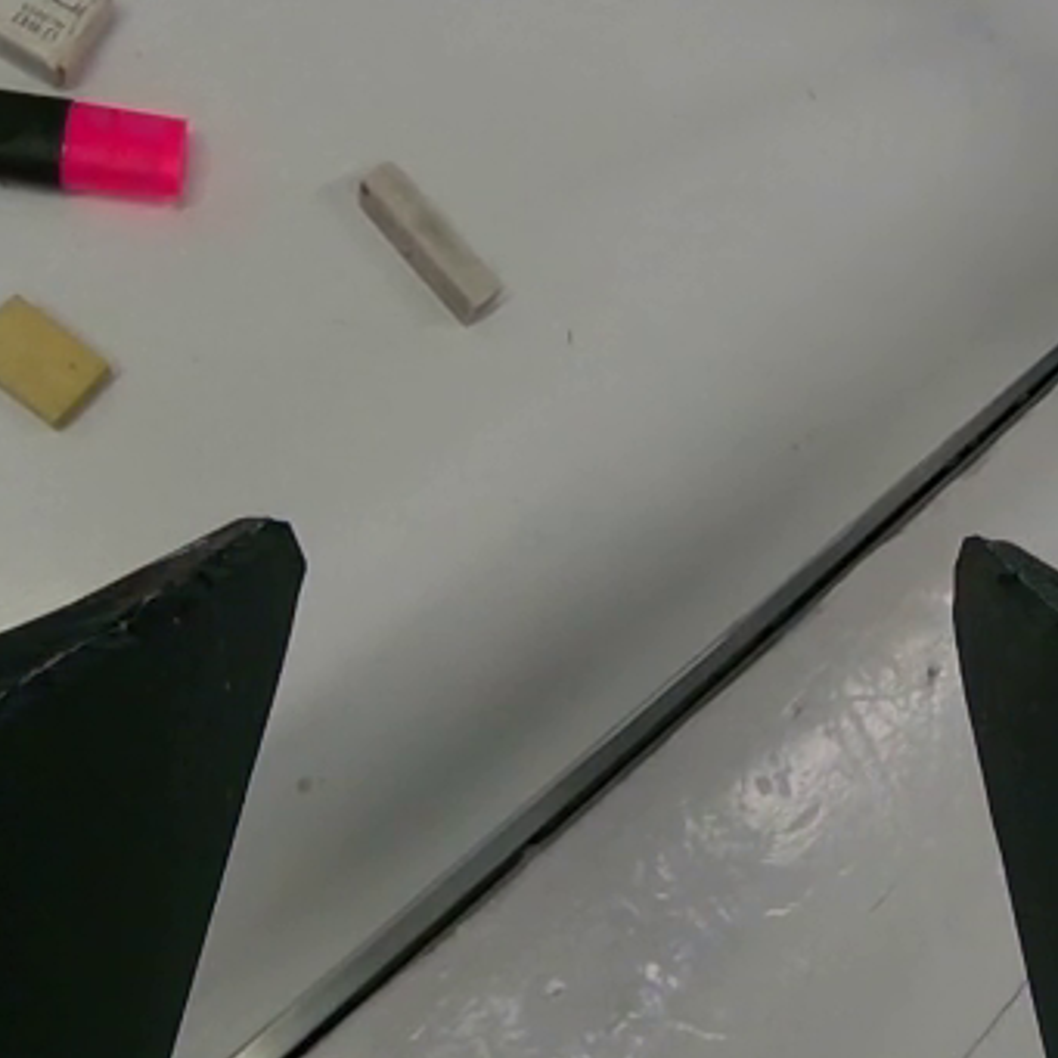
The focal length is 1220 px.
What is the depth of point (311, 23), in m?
0.400
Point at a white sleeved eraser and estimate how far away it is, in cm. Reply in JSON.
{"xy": [17, 1], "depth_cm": 35.1}
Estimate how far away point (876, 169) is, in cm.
47.4
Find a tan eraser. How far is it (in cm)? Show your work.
Location: (23, 352)
Endpoints: (10, 395), (62, 326)
Span in the image = √((62 − 10)² + (395 − 326)²) = 86 px
True span ≈ 2.3 cm
Depth = focal length × true span ÷ span in the image = 1220 × 2.3 ÷ 86 = 32.6 cm
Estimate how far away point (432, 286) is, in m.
0.392
